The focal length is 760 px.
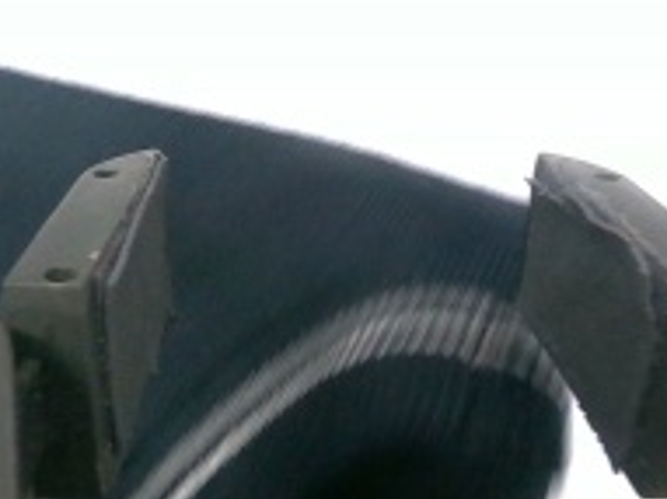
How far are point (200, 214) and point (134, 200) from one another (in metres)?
0.070

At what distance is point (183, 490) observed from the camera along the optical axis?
112 millimetres

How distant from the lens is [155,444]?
118 mm

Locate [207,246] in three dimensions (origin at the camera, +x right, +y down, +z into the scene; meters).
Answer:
(-0.026, -0.001, 0.154)

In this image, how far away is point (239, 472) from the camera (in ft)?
0.370

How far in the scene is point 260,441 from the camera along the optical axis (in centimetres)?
11.5

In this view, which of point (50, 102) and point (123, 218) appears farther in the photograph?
point (50, 102)

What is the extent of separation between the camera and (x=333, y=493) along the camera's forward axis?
0.369 ft

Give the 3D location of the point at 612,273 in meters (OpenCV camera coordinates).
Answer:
(0.030, 0.002, 0.085)

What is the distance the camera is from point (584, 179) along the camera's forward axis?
0.319 feet

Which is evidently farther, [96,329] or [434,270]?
[434,270]

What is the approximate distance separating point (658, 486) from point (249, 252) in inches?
3.40

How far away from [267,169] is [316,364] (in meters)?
0.055

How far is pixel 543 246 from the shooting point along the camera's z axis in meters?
0.099

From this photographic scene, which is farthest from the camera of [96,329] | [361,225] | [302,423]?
[361,225]

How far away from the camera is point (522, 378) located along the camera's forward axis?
0.127 m

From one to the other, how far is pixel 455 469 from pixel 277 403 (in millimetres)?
28

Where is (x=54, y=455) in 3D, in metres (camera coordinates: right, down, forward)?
(-0.029, 0.021, 0.079)

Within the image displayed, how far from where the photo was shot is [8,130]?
17.5cm

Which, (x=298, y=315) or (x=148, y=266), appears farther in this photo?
(x=298, y=315)

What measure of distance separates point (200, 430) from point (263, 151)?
68mm

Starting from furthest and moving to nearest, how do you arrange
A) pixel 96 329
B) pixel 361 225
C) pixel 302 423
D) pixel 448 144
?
pixel 448 144 → pixel 361 225 → pixel 302 423 → pixel 96 329

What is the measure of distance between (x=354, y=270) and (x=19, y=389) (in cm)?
8.2
